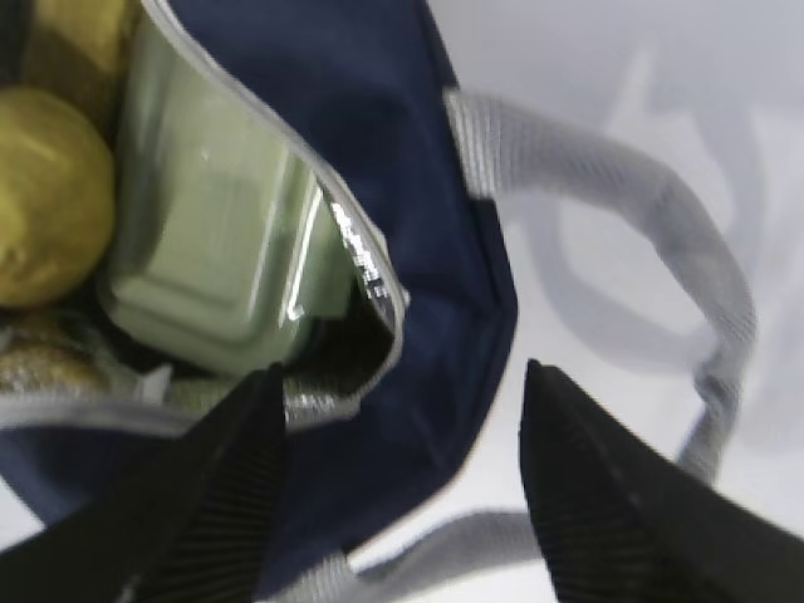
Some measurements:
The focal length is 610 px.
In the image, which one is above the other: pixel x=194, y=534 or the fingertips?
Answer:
The fingertips.
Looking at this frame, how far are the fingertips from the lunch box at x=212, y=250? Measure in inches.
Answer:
Approximately 4.7in.
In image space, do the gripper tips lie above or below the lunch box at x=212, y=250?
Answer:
Below.
